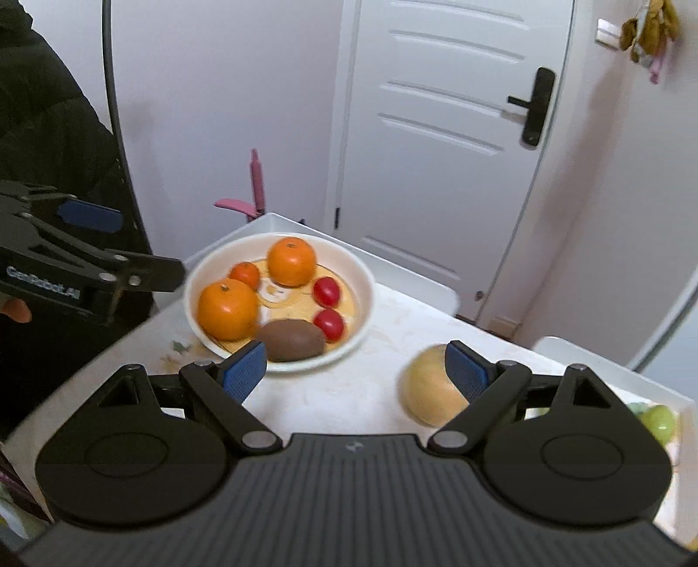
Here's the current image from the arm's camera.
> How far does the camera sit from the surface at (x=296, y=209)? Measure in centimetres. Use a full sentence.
Measured from the camera, the surface at (x=296, y=209) is 132.1 cm away.
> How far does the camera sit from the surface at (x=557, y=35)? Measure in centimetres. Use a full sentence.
Measured from the camera, the surface at (x=557, y=35) is 66.9 cm away.
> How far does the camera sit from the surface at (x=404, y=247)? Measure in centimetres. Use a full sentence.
Measured from the camera, the surface at (x=404, y=247) is 142.7 cm away.
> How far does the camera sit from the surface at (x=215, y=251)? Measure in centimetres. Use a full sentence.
Measured from the camera, the surface at (x=215, y=251) is 36.0 cm away.
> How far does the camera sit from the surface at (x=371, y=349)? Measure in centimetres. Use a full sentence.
Measured from the camera, the surface at (x=371, y=349) is 32.4 cm away.
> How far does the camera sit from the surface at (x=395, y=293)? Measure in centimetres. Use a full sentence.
Measured from the camera, the surface at (x=395, y=293) is 38.6 cm away.
